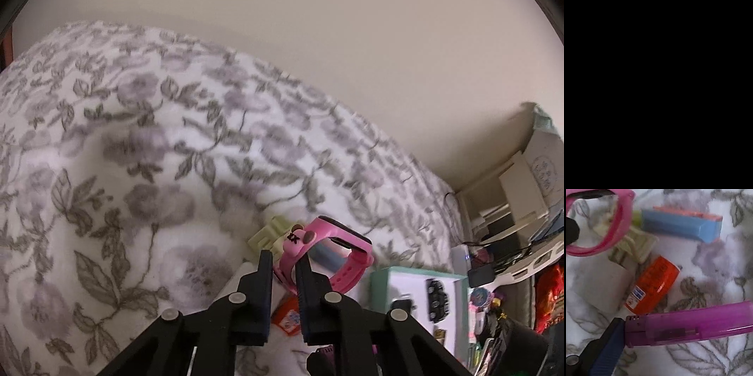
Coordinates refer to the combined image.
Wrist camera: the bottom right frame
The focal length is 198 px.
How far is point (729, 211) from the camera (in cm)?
18.6
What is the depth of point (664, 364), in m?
0.150
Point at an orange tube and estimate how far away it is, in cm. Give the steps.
Pixel: (653, 284)
Edges: (638, 276), (663, 296)
Apparent span = √((663 − 638)² + (296 − 276)²) = 32 px
Real span ≈ 2.7 cm
Distance from the camera = focal length × real span ÷ apparent span = 198 × 2.7 ÷ 32 = 16.7 cm
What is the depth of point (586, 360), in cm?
7.2
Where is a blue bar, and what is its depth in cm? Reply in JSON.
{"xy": [681, 225], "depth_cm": 15.2}
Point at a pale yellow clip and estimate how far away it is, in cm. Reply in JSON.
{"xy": [636, 242], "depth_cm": 16.6}
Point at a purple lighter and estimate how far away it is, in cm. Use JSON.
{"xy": [691, 322], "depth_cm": 11.0}
